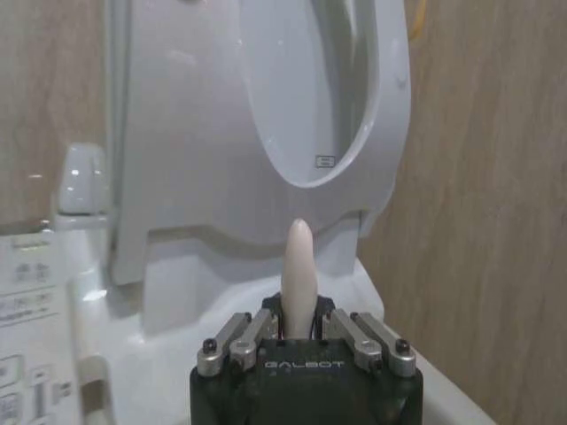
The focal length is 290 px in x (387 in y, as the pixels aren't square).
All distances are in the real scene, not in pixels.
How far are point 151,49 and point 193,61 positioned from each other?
30mm

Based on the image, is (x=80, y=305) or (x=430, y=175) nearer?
(x=80, y=305)

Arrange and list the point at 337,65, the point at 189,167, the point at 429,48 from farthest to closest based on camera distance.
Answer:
the point at 429,48
the point at 337,65
the point at 189,167

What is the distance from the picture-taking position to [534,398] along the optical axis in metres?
0.554

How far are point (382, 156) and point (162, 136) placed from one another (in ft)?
0.934

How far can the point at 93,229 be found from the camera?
0.330 metres

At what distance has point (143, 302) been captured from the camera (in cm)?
26.6

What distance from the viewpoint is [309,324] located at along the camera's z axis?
17.2cm

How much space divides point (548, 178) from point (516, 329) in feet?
0.750

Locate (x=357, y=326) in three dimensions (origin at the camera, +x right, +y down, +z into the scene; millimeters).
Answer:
(38, 44, 154)

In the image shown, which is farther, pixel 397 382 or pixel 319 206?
pixel 319 206

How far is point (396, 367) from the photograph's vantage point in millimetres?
117

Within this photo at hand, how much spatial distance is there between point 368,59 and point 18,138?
0.539m

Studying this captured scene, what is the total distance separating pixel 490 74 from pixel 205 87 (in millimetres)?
610

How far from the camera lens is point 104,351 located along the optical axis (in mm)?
252

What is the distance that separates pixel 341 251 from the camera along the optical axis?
1.451ft

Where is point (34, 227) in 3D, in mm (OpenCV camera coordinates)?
(-294, 9, 331)

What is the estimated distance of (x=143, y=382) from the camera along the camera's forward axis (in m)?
0.253

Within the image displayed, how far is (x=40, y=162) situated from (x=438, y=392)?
63.1cm

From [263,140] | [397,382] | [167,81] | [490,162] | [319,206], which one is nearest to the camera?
[397,382]

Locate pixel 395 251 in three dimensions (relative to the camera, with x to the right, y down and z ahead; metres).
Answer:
(0.285, 0.067, 0.749)

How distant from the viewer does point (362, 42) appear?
1.224 feet

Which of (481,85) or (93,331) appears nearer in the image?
(93,331)
